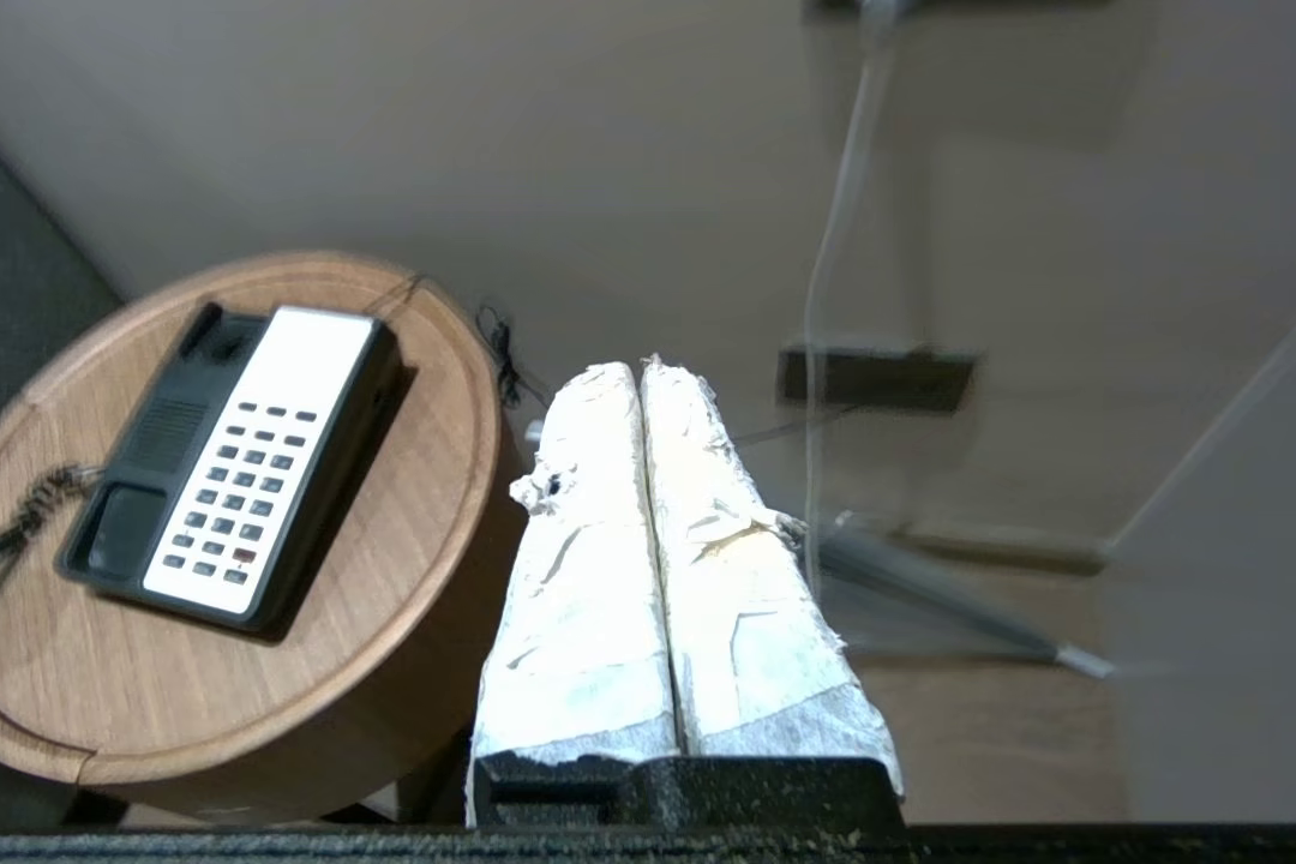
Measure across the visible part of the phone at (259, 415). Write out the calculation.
Real size: about 20.8 cm
Opposite edges: (164, 609), (312, 308)
Size in pixels = sqrt((312 - 164)^2 + (609 - 308)^2) = 335 px
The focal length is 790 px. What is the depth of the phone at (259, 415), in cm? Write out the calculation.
Depth = focal length * real size / size in pixels = 790 * 20.8 / 335 = 49.1 cm
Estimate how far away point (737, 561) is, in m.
0.084
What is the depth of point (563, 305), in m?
0.772
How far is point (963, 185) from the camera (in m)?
0.582
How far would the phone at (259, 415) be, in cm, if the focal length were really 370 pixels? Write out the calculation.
Depth = focal length * real size / size in pixels = 370 * 20.8 / 335 = 23.0 cm
